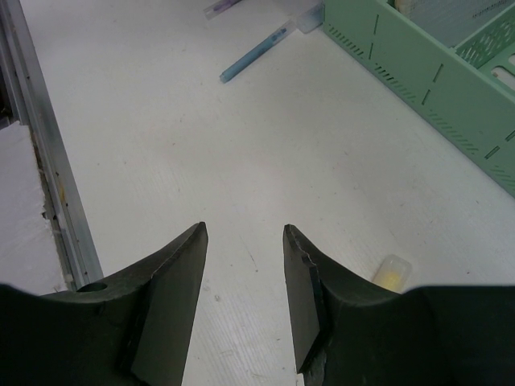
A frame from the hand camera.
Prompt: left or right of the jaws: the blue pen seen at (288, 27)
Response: Right.

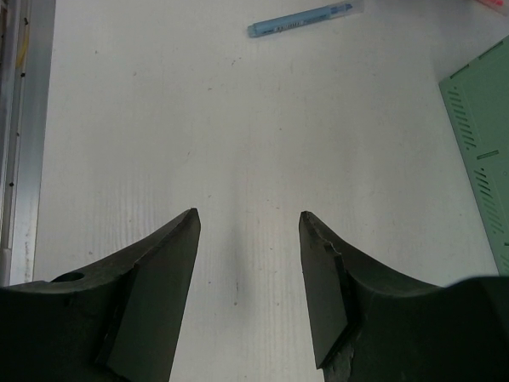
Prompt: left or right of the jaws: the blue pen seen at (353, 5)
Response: Right.

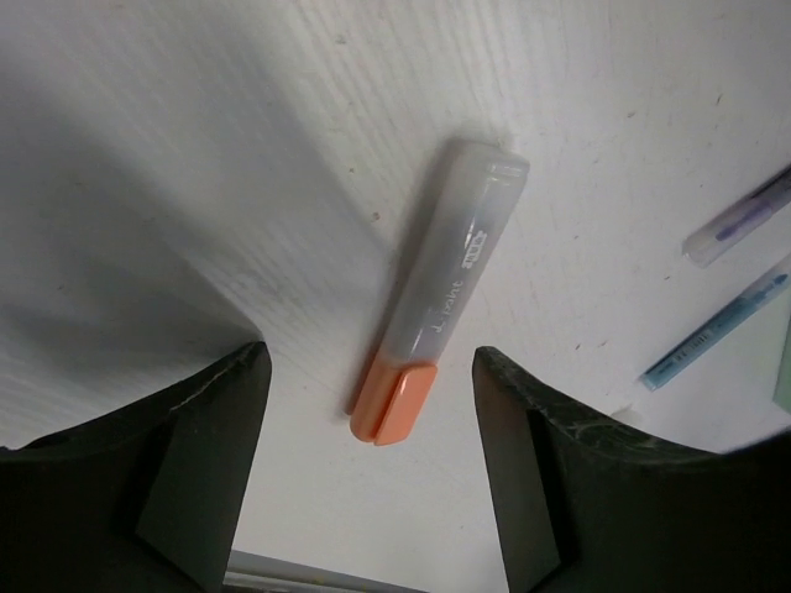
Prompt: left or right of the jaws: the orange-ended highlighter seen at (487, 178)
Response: Right.

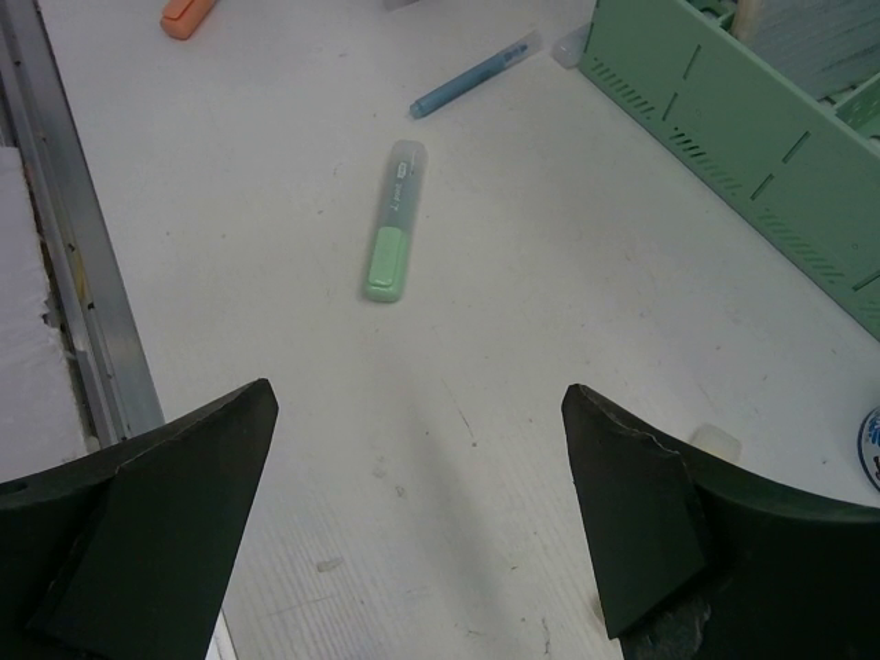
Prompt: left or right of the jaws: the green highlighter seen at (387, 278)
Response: Left.

